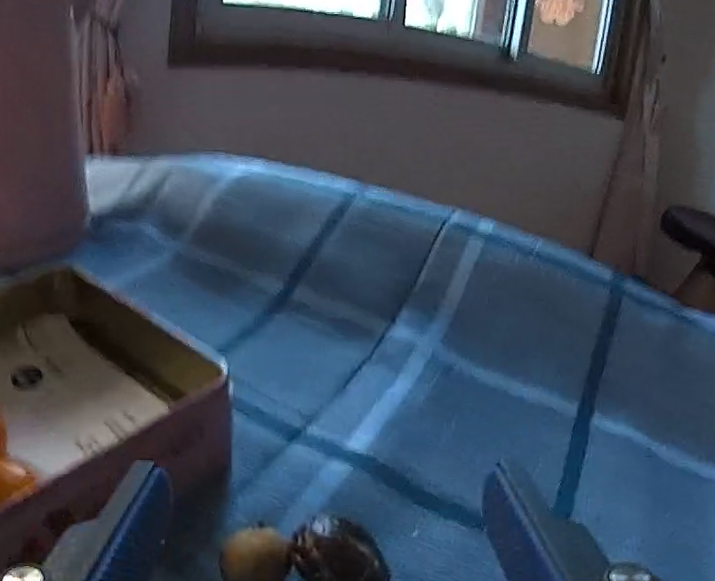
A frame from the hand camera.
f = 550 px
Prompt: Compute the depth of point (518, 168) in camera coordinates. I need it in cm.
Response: 186.3 centimetres

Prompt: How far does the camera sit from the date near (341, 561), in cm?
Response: 16.6 centimetres

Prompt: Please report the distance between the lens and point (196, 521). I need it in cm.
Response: 20.1 centimetres

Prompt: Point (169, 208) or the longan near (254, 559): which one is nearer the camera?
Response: The longan near (254, 559)

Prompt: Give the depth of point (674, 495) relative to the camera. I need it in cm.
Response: 24.5 centimetres

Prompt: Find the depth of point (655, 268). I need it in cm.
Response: 223.4 centimetres

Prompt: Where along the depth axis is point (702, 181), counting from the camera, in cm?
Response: 210.8 centimetres

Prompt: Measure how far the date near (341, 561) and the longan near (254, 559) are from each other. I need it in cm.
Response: 3.0 centimetres

